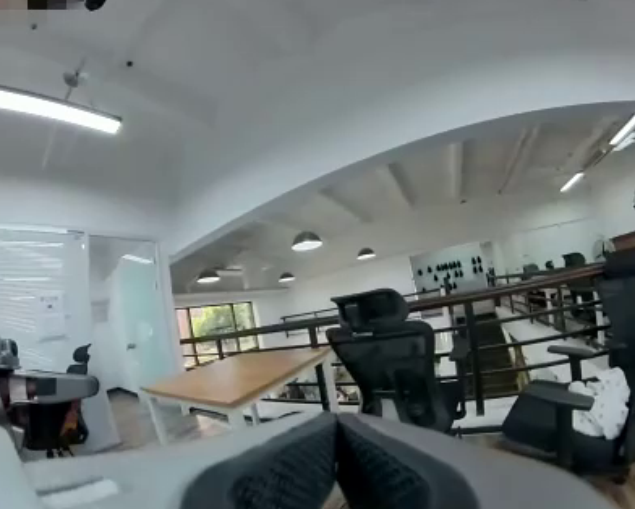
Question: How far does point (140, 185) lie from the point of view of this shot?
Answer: The depth is 299.9 centimetres.

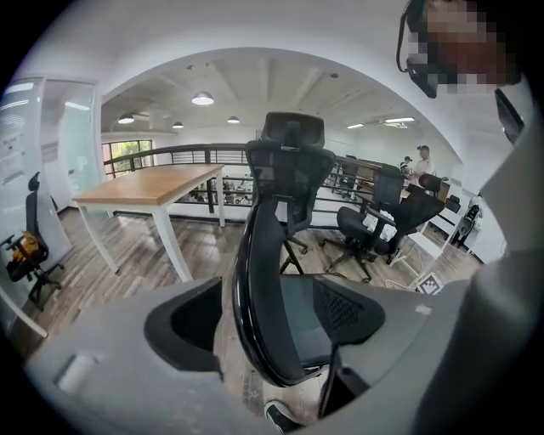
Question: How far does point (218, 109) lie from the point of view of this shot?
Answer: The depth is 440.5 centimetres.

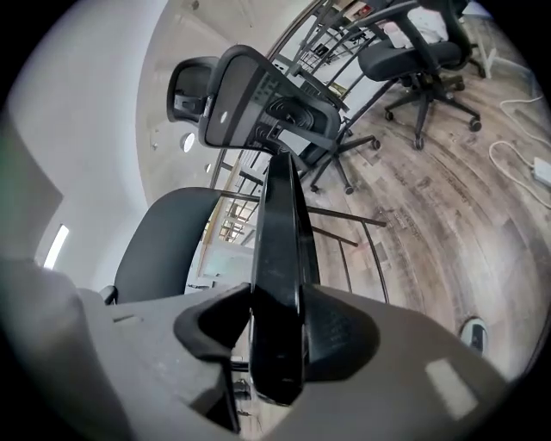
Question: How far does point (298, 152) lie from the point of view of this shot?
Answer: The depth is 67.2 centimetres.

